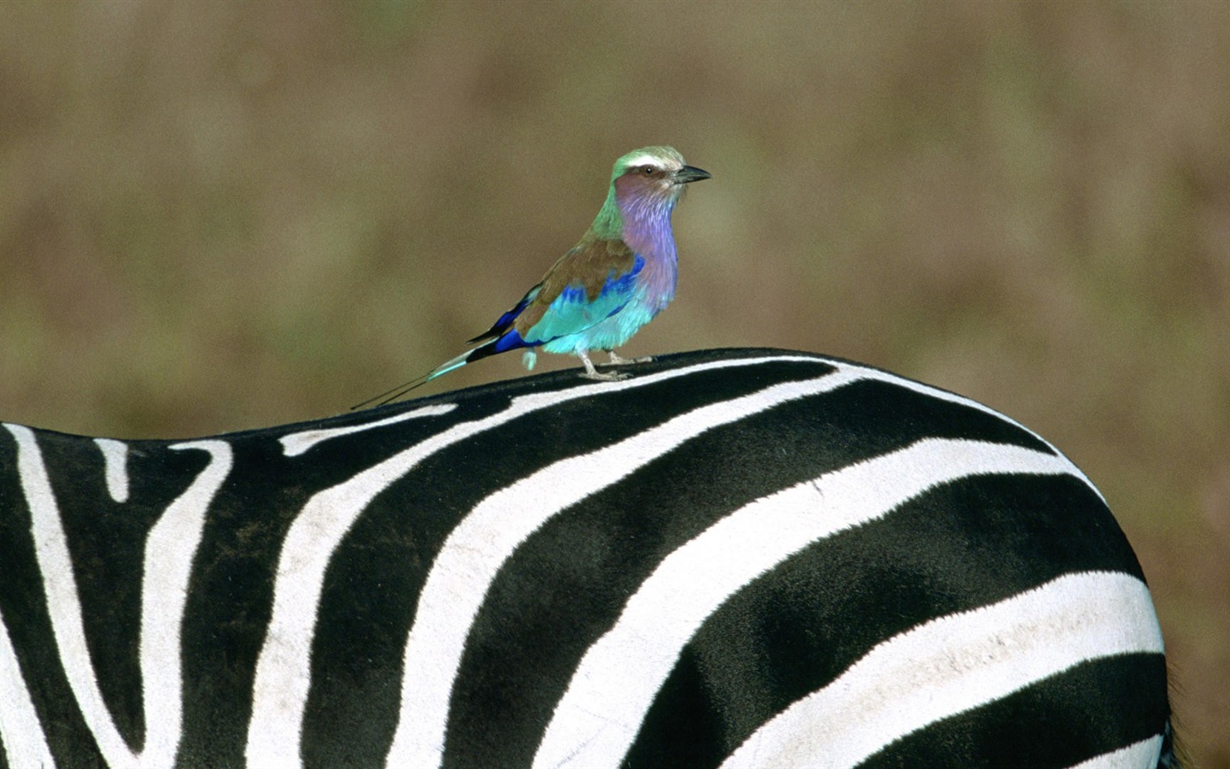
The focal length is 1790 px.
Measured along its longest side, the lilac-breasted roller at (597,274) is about 0.33 meters.
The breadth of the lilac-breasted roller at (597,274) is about 0.08 meters.
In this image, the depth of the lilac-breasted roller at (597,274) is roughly 1.38 meters.
